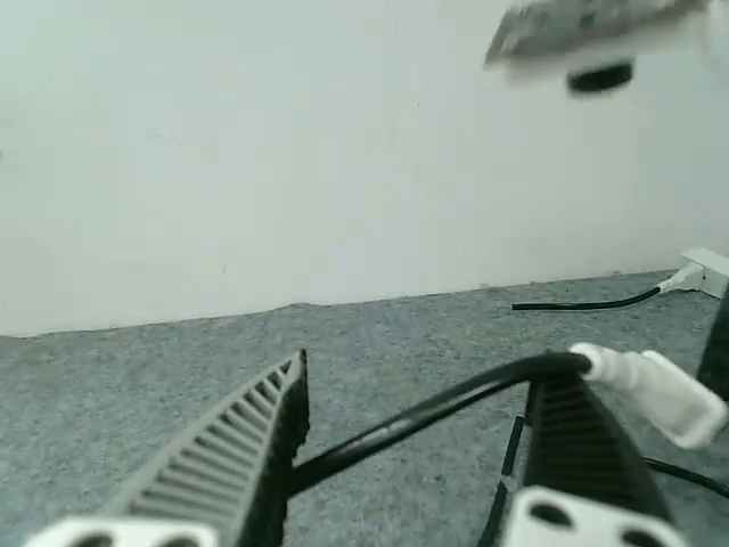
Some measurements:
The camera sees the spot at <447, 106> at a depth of 429mm.
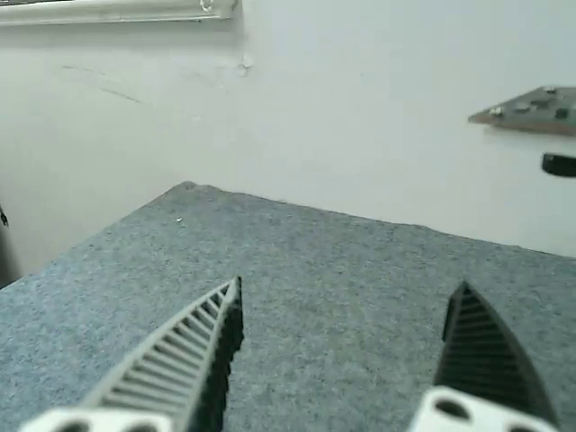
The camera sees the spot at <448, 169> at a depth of 459mm.
